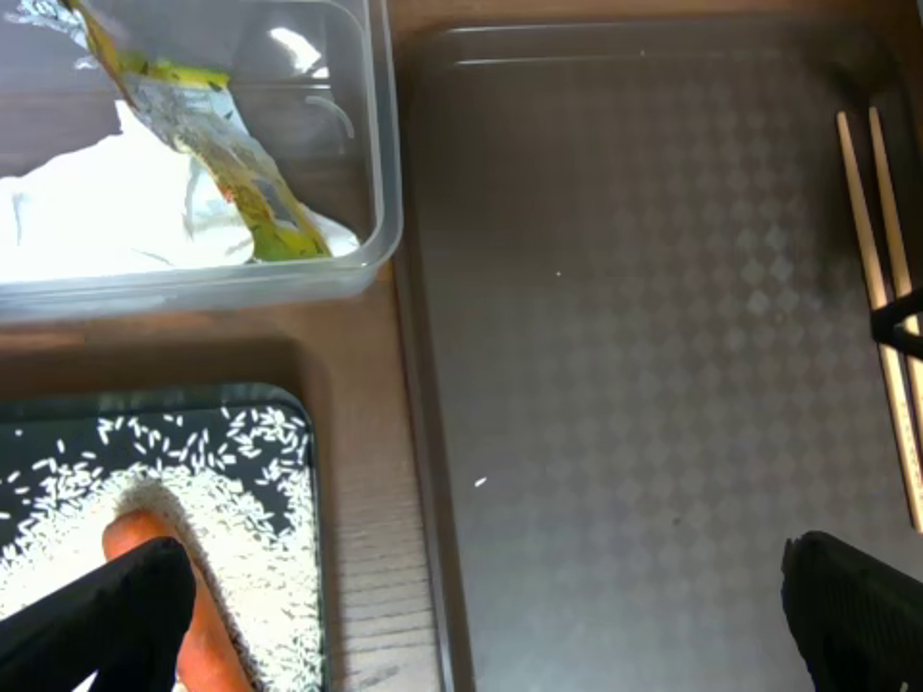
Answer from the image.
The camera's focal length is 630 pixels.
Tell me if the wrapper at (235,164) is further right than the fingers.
no
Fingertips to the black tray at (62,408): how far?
28.0 centimeters
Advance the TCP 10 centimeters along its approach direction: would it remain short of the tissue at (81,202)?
yes
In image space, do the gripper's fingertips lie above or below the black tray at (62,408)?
below
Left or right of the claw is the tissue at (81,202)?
left
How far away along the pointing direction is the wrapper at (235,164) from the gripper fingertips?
20.8 centimeters
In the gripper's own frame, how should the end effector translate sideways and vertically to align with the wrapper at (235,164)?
11.1 centimeters to the left, then 2.4 centimeters up
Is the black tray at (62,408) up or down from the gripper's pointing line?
down
